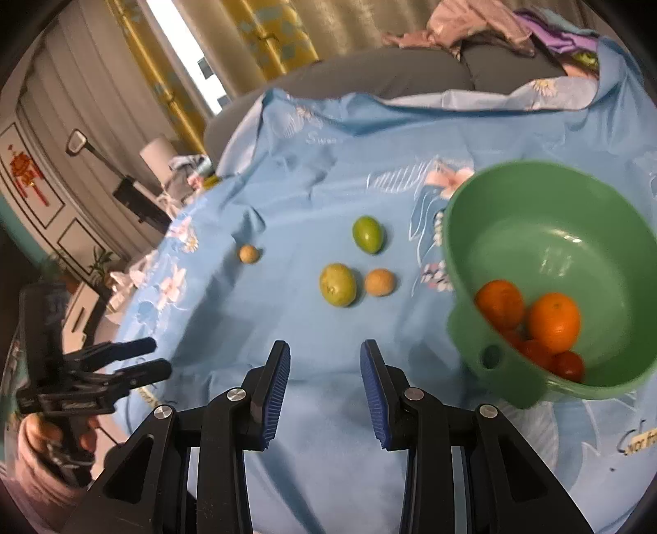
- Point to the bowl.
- (513, 197)
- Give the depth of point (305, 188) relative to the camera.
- Point (305, 188) sits about 358 mm away.
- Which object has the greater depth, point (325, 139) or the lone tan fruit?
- Point (325, 139).
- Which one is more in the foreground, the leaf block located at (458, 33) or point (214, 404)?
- I don't see a leaf block.
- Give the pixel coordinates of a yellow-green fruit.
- (338, 284)
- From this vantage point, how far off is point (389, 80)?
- Close to 425 mm.
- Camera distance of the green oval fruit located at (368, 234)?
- Roughly 257 mm.
